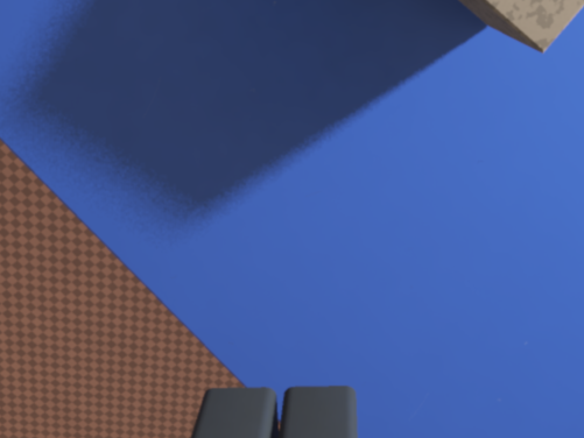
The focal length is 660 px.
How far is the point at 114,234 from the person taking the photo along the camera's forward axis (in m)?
0.28

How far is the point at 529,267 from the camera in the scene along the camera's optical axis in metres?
0.28

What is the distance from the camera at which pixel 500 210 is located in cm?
27.2

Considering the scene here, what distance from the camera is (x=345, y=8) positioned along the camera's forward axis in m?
0.24

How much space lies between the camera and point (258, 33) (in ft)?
0.82

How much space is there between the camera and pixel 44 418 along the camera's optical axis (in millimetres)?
1368

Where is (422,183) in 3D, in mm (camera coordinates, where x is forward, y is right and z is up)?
(269, 55, 15)

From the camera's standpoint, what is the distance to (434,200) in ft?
0.89

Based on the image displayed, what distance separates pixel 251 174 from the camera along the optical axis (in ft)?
0.89

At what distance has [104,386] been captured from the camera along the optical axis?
4.369 ft
